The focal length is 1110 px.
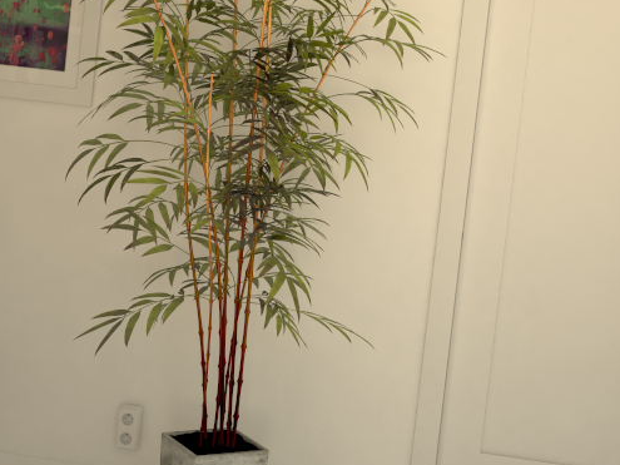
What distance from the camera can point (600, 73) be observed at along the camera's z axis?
2.85 meters

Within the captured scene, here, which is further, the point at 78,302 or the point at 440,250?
the point at 78,302

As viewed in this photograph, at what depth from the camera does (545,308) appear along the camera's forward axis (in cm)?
293

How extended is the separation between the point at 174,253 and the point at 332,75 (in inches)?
28.7

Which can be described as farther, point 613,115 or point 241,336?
point 241,336

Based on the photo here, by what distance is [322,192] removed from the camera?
267cm

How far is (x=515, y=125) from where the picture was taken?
2.90 m

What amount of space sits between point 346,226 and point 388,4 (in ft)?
1.97

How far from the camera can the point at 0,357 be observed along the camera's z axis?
3.22m

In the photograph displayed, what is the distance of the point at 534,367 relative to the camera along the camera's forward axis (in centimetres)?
295

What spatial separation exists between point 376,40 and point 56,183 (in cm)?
104

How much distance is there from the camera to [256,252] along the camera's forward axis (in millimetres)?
2867

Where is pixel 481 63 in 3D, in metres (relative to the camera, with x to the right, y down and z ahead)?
(0.45, -0.44, 2.87)

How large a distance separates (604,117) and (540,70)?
0.68ft

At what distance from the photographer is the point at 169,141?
3.07 meters

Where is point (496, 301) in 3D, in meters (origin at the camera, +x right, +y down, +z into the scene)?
(0.50, 0.18, 2.95)

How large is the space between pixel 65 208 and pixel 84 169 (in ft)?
0.40

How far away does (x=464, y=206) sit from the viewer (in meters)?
2.91

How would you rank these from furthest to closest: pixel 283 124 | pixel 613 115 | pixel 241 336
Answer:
pixel 241 336, pixel 613 115, pixel 283 124

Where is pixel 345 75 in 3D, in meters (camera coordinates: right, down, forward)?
(0.09, -0.42, 2.95)

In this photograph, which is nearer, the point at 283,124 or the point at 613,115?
the point at 283,124

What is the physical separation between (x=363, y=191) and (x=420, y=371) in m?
0.50

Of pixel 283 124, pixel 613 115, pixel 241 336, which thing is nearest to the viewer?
pixel 283 124
